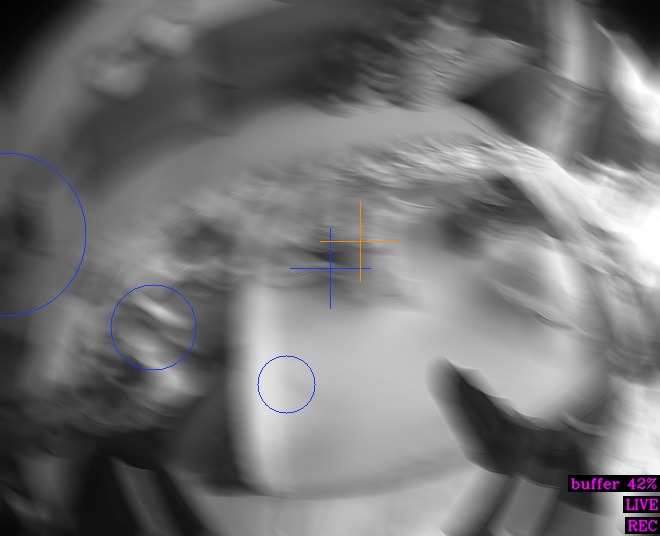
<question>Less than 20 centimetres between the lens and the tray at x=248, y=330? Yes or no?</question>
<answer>Yes.</answer>
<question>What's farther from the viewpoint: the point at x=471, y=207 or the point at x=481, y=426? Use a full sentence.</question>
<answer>Of the point at x=471, y=207 and the point at x=481, y=426, the more remote from the camera is the point at x=471, y=207.</answer>
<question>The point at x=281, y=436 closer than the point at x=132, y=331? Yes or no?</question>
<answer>Yes.</answer>
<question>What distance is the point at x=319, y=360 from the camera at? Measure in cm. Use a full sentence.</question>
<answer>The estimated depth of the point at x=319, y=360 from the camera is 17.3 centimetres.</answer>
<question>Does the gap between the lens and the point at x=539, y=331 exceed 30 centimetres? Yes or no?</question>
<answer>No.</answer>
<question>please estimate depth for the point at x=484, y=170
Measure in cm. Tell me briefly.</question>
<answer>The point at x=484, y=170 is at a depth of 27.9 centimetres.</answer>
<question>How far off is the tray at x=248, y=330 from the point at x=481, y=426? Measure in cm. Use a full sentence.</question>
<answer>The real-world distance between the point at x=481, y=426 and the tray at x=248, y=330 is approximately 15.0 centimetres.</answer>
